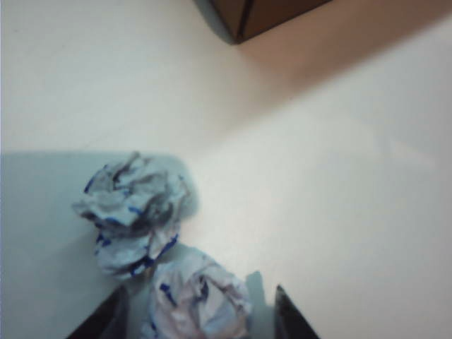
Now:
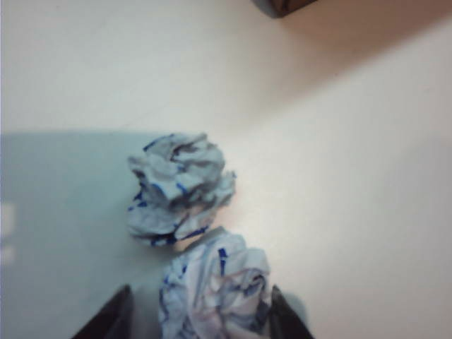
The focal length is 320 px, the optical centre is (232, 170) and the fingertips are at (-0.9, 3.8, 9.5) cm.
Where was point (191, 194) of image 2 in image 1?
[147, 211]
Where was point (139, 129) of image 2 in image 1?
[98, 149]
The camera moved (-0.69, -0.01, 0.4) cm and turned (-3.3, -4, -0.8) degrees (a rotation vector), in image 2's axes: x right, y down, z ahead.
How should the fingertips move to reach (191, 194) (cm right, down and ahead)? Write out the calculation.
Match in image 1: (147, 211)
Lens distortion: small
Corrected for the turn = (147, 211) rotated by (3.3, 4, 0.8) degrees = (171, 191)
Parallax in x = 171 - 191 = -20 px
Pixels from centre = 171 - 232 = -61 px
Depth = (focal length × move right - pixels from centre × move ahead) / parallax = (320 × (-0.69) - (-61) × 0.4) / (-20) = (-220.8 - (-24.4)) / (-20) = -196.4 / (-20) = 9.8 cm
Right of the camera = (x - centre x) × depth / focal length = (191 - 232) × 9.8 / 320 = -1.3 cm
Down from the camera = (y - centre y) × depth / focal length = (194 - 170) × 9.8 / 320 = 0.7 cm
From the fingertips = (right, down, depth) - fingertips = (-1.3, 0.7, 9.8) - (-0.9, 3.8, 9.5) = (-0.4, -3.1, 0.3) cm
Would the fingertips close on that exact spot? no
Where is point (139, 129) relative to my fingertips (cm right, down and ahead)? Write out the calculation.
Match in image 1: (98, 149)
Lens distortion: small
Corrected for the turn = (98, 149) rotated by (3.3, 4, 0.8) degrees = (123, 130)
Parallax in x = 123 - 139 = -16 px
Pixels from centre = 123 - 232 = -109 px
Depth = (focal length × move right - pixels from centre × move ahead) / parallax = (320 × (-0.69) - (-109) × 0.4) / (-16) = (-220.8 - (-43.6)) / (-16) = -177.2 / (-16) = 11.1 cm
Right of the camera = (x - centre x) × depth / focal length = (139 - 232) × 11.1 / 320 = -3.2 cm
Down from the camera = (y - centre y) × depth / focal length = (129 - 170) × 11.1 / 320 = -1.4 cm
From the fingertips = (right, down, depth) - fingertips = (-3.2, -1.4, 11.1) - (-0.9, 3.8, 9.5) = (-2.3, -5.2, 1.6) cm
Would the fingertips close on that exact spot? no
